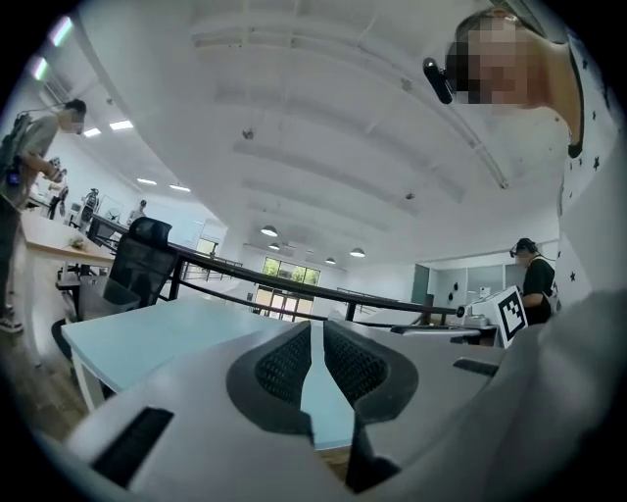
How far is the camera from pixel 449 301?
12.473 ft

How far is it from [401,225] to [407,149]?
3184 mm

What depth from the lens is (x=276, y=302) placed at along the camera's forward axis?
748.3cm

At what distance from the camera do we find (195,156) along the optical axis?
83.78 inches

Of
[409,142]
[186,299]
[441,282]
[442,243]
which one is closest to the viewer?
[186,299]

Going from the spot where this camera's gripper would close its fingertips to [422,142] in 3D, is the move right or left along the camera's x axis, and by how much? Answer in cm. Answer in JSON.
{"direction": "right", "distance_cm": 188.3}

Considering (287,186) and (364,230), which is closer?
(287,186)

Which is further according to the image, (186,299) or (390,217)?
(390,217)

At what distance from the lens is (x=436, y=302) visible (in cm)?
421.0

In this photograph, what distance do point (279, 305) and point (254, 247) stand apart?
3295mm

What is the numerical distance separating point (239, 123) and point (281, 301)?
294.74 inches

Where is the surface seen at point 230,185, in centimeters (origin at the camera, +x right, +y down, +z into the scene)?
(-253.5, -193.7, 393.4)

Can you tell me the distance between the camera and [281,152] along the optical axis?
3.096 m

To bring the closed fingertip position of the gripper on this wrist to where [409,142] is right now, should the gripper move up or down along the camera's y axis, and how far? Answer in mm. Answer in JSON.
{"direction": "up", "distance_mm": 1965}

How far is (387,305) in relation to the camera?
3.988ft

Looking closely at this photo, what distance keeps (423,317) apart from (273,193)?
5484 mm

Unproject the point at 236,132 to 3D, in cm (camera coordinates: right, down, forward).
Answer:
(-172.2, -258.5, 254.7)

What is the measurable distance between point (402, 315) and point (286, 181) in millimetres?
4877

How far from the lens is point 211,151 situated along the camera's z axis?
2.452m

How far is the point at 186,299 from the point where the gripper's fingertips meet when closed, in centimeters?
98.1

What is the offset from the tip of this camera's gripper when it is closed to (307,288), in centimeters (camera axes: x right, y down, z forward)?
(-6.4, 23.5, 96.5)

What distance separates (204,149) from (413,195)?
4184 mm

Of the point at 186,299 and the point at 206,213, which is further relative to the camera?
the point at 206,213

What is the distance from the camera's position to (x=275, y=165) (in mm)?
3535

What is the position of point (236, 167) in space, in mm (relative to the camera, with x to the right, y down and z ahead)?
(-2287, -2426, 3730)

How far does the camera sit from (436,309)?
4.442 feet

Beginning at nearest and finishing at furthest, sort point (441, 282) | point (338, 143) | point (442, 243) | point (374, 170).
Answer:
point (338, 143), point (374, 170), point (442, 243), point (441, 282)
